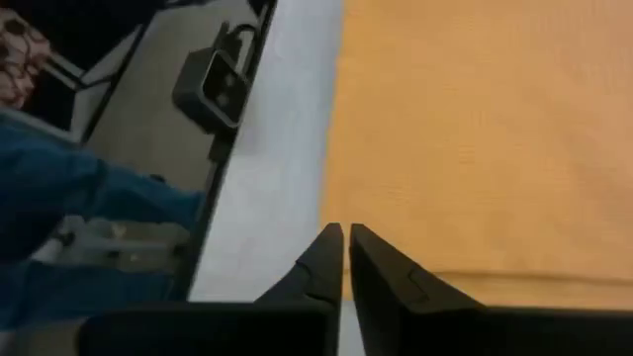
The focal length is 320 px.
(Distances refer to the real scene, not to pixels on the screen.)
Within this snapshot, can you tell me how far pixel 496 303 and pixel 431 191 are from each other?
62 millimetres

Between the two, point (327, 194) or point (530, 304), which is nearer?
point (530, 304)

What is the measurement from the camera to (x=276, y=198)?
0.21 metres

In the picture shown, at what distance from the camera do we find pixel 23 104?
63.89 inches

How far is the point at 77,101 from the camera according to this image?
1.89 m

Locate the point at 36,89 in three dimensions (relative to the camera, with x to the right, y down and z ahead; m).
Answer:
(-1.505, -0.483, 1.696)

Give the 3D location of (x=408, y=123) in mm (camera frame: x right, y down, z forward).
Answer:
(57, -35, 198)

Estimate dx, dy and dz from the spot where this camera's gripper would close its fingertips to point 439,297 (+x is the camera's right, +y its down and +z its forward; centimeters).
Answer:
(1.3, 0.4, -4.9)

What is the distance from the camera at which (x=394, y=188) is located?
0.604 ft

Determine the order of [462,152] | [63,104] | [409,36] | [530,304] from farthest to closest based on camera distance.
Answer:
[63,104]
[409,36]
[462,152]
[530,304]

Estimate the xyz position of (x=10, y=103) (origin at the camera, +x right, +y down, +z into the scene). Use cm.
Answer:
(-151.4, -37.7, 156.6)

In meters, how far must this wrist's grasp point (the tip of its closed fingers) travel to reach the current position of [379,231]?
0.07

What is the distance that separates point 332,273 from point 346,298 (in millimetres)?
108

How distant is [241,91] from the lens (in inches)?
9.65

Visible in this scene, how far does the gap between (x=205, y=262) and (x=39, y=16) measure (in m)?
2.27

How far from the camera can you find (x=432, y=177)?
17.9 centimetres

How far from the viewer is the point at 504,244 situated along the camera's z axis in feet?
0.50

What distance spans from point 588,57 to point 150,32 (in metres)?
2.34

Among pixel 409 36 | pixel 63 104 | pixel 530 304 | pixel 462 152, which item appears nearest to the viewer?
pixel 530 304

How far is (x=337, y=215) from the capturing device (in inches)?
7.44

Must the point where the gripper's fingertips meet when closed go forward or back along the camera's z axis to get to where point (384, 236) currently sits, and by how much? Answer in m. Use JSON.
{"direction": "forward", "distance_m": 0.065}

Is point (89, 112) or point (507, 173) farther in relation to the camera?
point (89, 112)

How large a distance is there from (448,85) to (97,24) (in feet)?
7.76

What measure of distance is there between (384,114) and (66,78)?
232.0 centimetres

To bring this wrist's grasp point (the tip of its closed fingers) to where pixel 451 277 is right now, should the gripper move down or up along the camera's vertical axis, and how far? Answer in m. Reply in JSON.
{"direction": "down", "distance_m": 0.029}

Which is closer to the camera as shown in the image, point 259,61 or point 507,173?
point 507,173

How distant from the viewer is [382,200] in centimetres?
18.3
